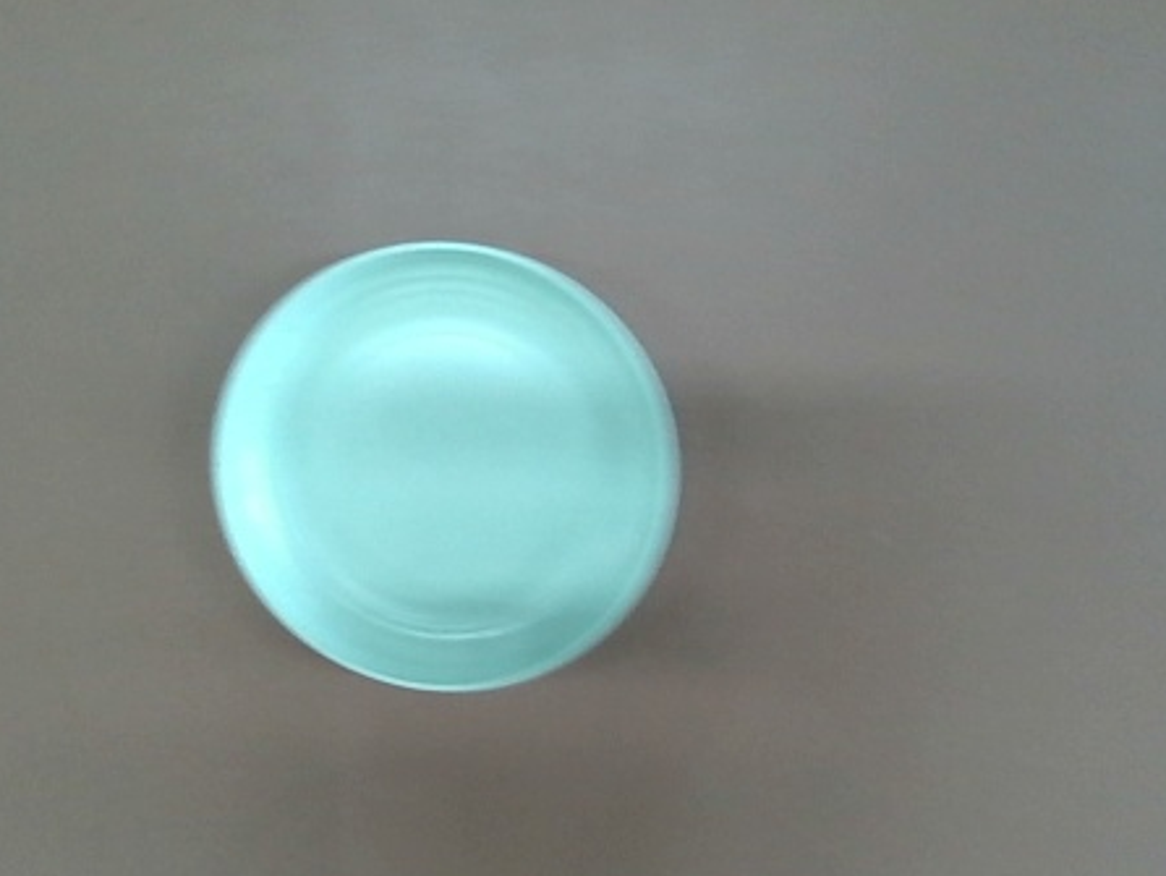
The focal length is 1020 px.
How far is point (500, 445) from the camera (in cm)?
45.2
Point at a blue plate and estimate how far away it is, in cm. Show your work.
Pixel: (448, 440)
Opposite edges: (213, 466), (678, 466)
Apparent span = 678 − 213 = 465 px
Real span ≈ 20.1 cm
Depth = focal length × real span ÷ apparent span = 1020 × 20.1 ÷ 465 = 44.1 cm
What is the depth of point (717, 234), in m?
0.429
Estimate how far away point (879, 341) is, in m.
0.440
